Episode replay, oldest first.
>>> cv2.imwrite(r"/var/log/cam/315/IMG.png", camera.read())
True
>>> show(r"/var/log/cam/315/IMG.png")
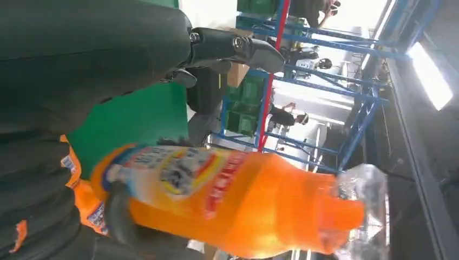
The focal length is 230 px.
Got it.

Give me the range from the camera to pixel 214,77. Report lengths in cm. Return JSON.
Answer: {"result_cm": 90.2}
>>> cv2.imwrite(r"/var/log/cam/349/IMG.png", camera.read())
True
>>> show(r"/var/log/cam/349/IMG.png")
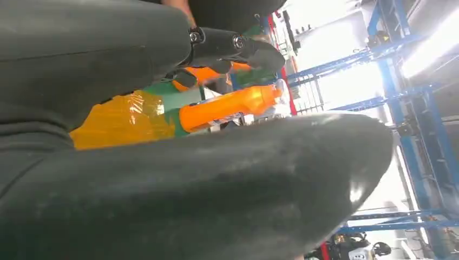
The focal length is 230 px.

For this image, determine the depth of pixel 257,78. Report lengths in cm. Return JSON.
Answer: {"result_cm": 226.0}
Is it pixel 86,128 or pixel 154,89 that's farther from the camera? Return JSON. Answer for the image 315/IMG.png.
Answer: {"result": "pixel 154,89"}
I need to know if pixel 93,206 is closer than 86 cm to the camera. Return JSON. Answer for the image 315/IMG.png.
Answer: {"result": true}
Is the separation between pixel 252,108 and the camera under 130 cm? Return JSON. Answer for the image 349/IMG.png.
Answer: {"result": true}
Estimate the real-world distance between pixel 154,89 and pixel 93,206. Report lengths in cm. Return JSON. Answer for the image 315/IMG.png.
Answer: {"result_cm": 36.5}
